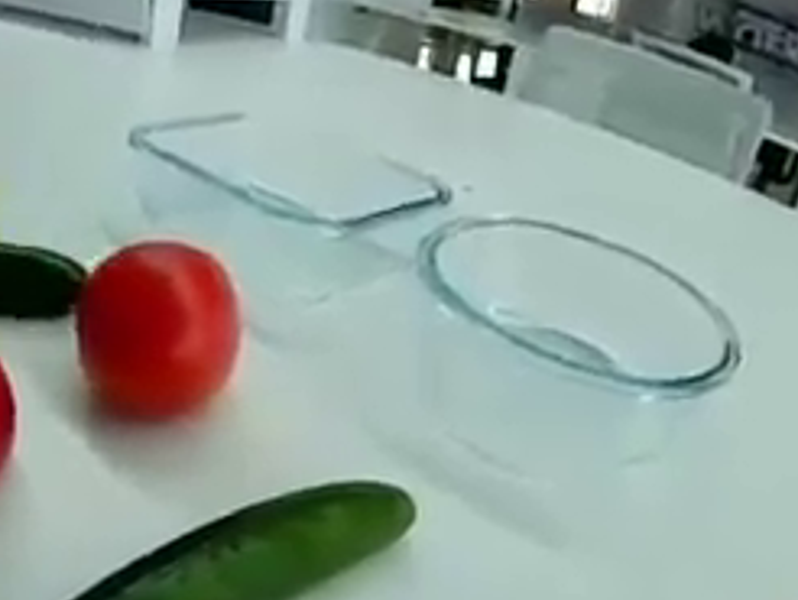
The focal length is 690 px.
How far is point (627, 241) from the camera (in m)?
0.612
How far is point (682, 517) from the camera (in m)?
0.289
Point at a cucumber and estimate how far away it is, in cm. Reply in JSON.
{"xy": [218, 578], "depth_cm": 18.2}
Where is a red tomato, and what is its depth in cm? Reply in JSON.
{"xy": [154, 319], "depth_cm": 25.4}
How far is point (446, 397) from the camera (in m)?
0.339
